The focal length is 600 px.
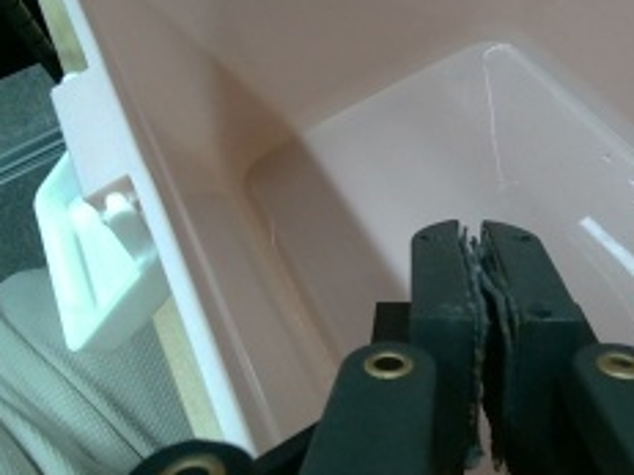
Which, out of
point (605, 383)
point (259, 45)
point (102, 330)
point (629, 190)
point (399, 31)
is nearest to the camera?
point (605, 383)

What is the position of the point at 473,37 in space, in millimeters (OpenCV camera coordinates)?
(73, -93, 268)

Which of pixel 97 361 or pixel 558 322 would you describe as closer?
pixel 558 322

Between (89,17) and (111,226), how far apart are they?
0.130ft

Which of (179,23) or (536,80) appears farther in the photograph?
(536,80)

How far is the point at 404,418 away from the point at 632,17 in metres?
0.18

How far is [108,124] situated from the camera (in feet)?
0.36

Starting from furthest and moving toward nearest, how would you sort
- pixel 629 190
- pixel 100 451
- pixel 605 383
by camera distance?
pixel 100 451, pixel 629 190, pixel 605 383

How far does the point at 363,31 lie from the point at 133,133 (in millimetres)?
160

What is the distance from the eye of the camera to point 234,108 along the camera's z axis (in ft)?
0.81

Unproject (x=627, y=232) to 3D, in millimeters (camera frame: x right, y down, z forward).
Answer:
(114, -2, 204)

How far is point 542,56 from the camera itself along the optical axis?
25.0cm

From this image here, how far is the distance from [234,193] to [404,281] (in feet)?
0.28

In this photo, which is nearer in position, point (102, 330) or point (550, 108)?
point (102, 330)

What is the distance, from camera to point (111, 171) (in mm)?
104

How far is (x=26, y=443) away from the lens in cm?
30.7

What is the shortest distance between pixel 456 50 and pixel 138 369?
230mm

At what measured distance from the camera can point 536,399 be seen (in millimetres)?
73

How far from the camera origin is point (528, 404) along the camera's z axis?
0.07 m

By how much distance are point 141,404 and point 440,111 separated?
0.21 metres

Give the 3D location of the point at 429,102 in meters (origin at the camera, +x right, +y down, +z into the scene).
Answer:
(0.050, -0.060, 0.261)

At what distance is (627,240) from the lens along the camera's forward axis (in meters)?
0.20

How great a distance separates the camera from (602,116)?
0.749 ft
